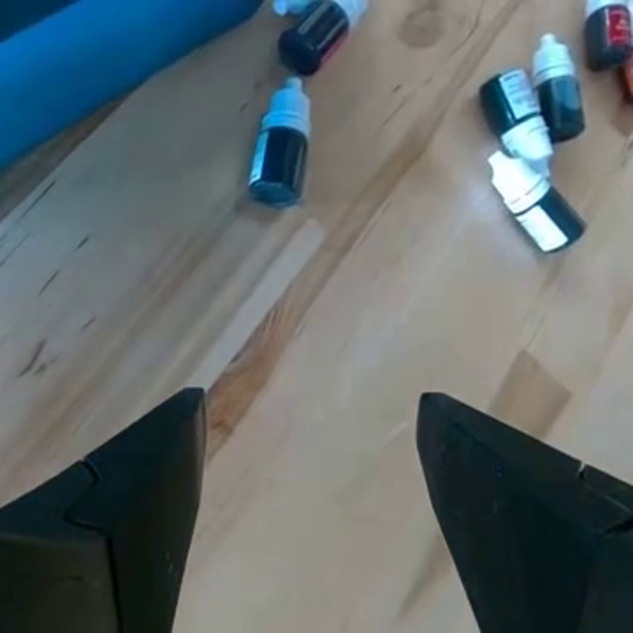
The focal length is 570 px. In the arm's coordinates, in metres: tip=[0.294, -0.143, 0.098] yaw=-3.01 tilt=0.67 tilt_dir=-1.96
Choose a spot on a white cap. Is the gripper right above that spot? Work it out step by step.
White cap: at (289, 115)
Going straight down, the gripper lands at: (201, 434)
Offset right in the picture ≈ 0.023 m
Offset up in the picture ≈ 0.112 m
Picture right, in the arm's axes = (cos(yaw), sin(yaw)) = (cos(-3.01), sin(-3.01)) = (-0.991, -0.131)
Picture up, in the arm's axes = (-sin(yaw), cos(yaw)) = (0.131, -0.991)
Move = offset right · picture right + offset up · picture up = 0.023 · (-0.991, -0.131) + 0.112 · (0.131, -0.991) = (-0.008, -0.114) m
Target = tip + move = (0.294, -0.143) + (-0.008, -0.114) = (0.286, -0.257) m
Distance to move = √((-0.008)² + (-0.114)²) = 0.114 m
Lined up (within 0.02 m)? 0.114 ≥ 0.02, so no
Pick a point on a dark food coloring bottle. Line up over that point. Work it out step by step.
Dark food coloring bottle: at (276, 181)
Going straight down, the gripper lands at: (201, 434)
Offset right in the picture ≈ 0.018 m
Offset up in the picture ≈ 0.085 m
Picture right, in the arm's axes = (cos(yaw), sin(yaw)) = (cos(-3.01), sin(-3.01)) = (-0.991, -0.131)
Picture up, in the arm's axes = (-sin(yaw), cos(yaw)) = (0.131, -0.991)
Move = offset right · picture right + offset up · picture up = 0.018 · (-0.991, -0.131) + 0.085 · (0.131, -0.991) = (-0.007, -0.087) m
Target = tip + move = (0.294, -0.143) + (-0.007, -0.087) = (0.287, -0.230) m
Distance to move = √((-0.007)² + (-0.087)²) = 0.087 m
Lined up already (within 0.02 m)? 0.087 ≥ 0.02, so no
